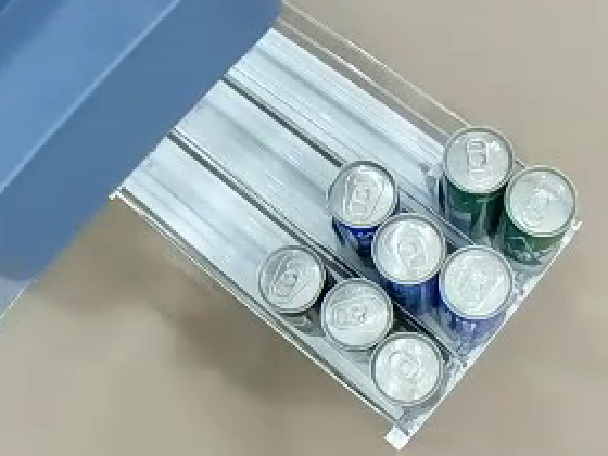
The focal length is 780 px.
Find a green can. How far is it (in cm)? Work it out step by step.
Position in the image: (476, 163)
Edges: (441, 176), (502, 188)
Span in the image = sqrt((502 - 441)**2 + (188 - 176)**2) = 62 px
Actual span ~ 4.5 cm
Depth = focal length * actual span / span in the image = 780 * 4.5 / 62 = 56.6 cm
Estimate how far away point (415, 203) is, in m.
0.678
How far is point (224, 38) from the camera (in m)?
0.474
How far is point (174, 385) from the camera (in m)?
0.699
